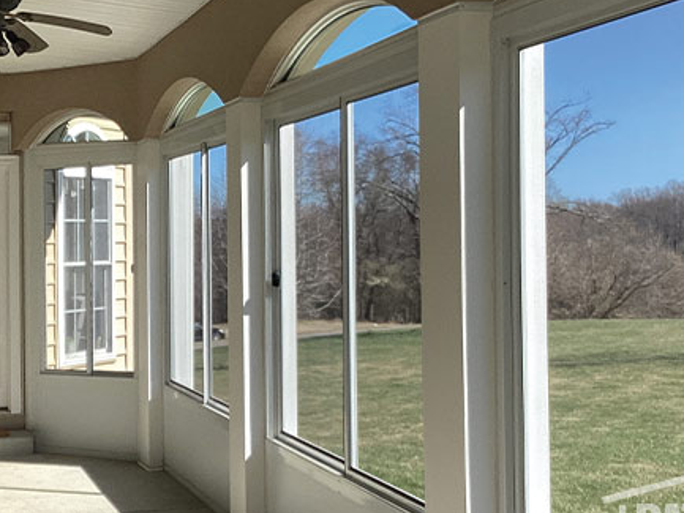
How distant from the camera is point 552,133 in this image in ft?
10.5

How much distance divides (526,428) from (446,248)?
0.60m

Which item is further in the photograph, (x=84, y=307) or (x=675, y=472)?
(x=84, y=307)

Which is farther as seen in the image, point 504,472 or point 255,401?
point 255,401

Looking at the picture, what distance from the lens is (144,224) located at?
7570mm

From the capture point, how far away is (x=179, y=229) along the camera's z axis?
7324mm

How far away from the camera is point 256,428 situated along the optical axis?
17.8 feet

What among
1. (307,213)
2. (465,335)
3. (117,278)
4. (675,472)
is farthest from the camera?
(117,278)

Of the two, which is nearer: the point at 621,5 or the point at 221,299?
the point at 621,5

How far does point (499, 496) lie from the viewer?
337 cm

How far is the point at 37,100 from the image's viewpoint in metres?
8.10

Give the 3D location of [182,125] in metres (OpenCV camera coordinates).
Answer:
(-1.02, -0.84, 6.97)

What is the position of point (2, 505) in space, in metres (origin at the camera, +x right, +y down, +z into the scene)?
(-2.02, 1.49, 6.35)

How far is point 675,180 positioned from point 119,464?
19.0 feet

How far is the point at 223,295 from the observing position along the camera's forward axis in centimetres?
643

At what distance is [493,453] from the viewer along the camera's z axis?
338cm

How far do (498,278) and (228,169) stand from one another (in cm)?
247

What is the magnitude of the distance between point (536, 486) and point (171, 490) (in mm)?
4036

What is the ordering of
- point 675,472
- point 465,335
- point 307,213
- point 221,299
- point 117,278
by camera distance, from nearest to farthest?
1. point 675,472
2. point 465,335
3. point 307,213
4. point 221,299
5. point 117,278

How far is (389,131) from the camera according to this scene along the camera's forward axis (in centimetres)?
429

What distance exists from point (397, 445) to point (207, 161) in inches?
114

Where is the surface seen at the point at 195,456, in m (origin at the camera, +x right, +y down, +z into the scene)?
(-0.92, 1.25, 6.78)

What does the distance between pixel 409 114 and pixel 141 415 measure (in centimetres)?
428
